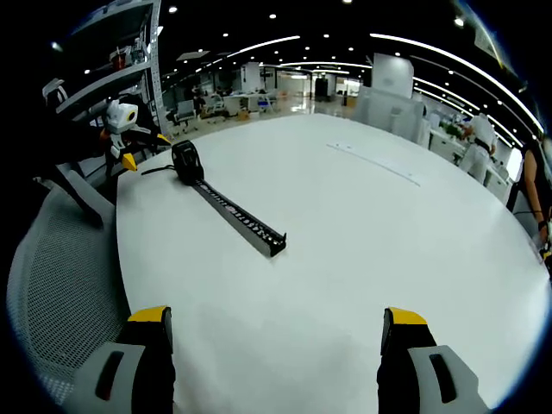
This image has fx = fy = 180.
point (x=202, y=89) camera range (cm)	395.3
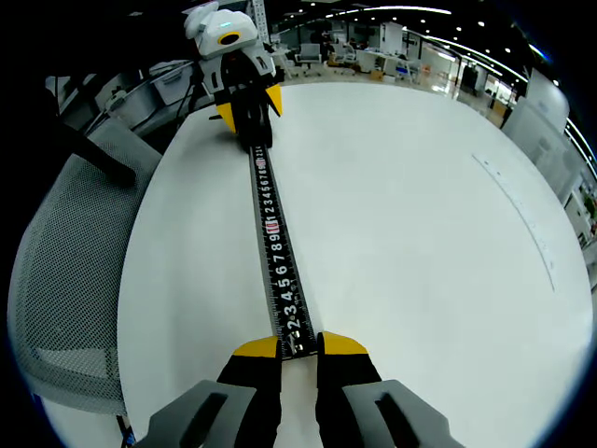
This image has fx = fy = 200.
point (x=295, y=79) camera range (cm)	277.1
